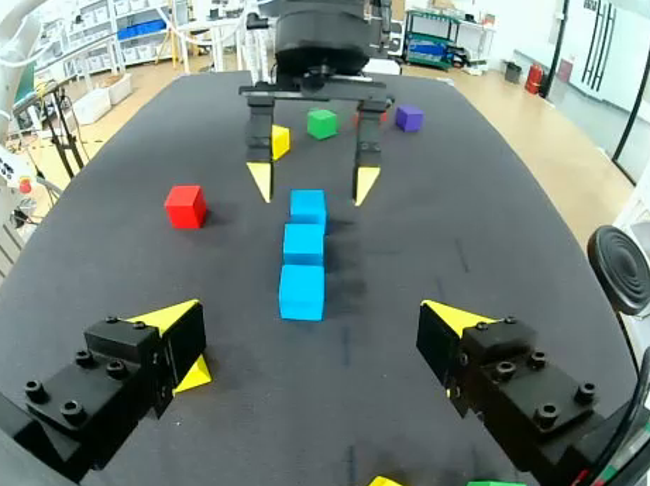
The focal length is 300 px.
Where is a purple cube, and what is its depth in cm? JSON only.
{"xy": [408, 119], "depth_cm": 41.9}
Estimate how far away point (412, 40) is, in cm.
347.9
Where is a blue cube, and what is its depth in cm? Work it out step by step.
Pixel: (302, 288)
Opposite edges: (279, 293), (323, 293)
Size in the image = 323 − 279 = 44 px
Physical size ≈ 2.9 cm
Distance = focal length × physical size / size in the image = 300 × 2.9 / 44 = 19.8 cm
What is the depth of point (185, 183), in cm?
32.4
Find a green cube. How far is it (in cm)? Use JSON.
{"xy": [320, 120], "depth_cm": 39.0}
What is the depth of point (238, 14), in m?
2.031
